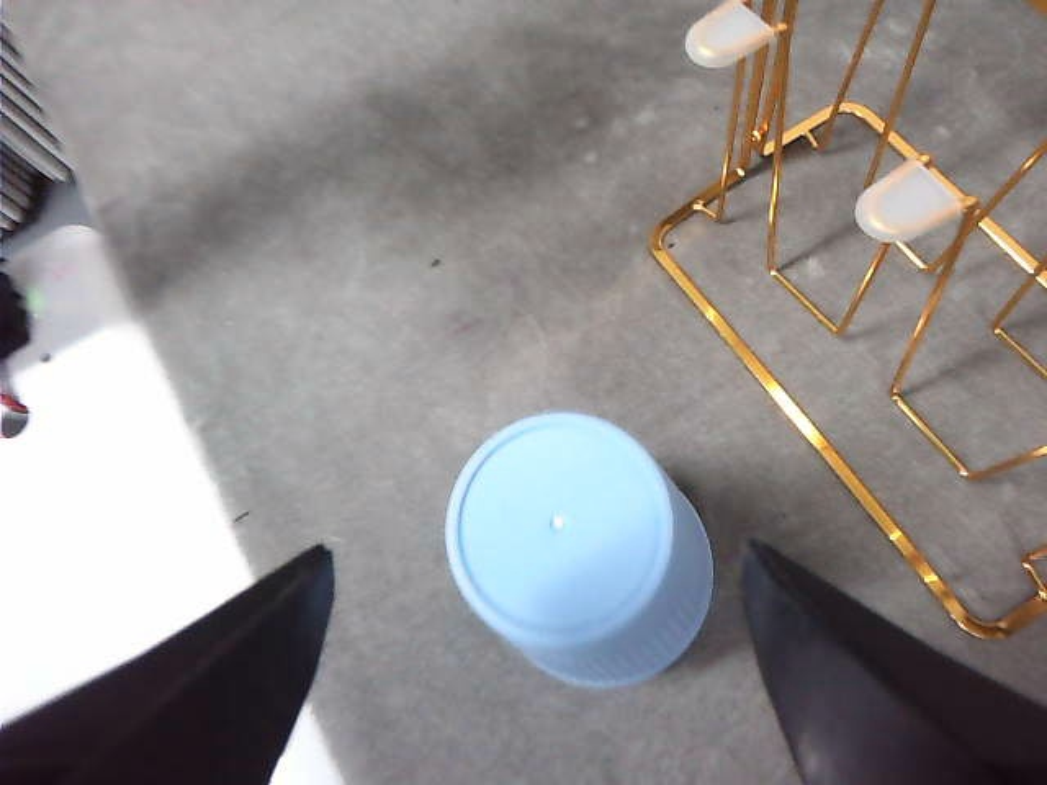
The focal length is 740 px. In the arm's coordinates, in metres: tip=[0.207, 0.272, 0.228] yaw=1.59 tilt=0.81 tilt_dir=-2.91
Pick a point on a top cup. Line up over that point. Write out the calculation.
Top cup: pixel (578, 540)
Where the gripper would land: (589, 610)
Offset right in the picture ≈ -0.002 m
Offset up in the picture ≈ 0.016 m
Picture right, in the arm's axes = (cos(yaw), sin(yaw)) = (cos(1.59), sin(1.59)) = (-0.019, 1.000)
Picture up, in the arm's axes = (-sin(yaw), cos(yaw)) = (-1.000, -0.019)
Move = offset right × picture right + offset up × picture up = -0.002 × (-0.019, 1.000) + 0.016 × (-1.000, -0.019) = (-0.016, -0.002) m
New position = tip + move = (0.207, 0.272) + (-0.016, -0.002) = (0.191, 0.270) m
Distance to move = √((-0.016)² + (-0.002)²) = 0.016 m
Lined up before moving (within 0.02 m)? 0.016 < 0.02, so yes
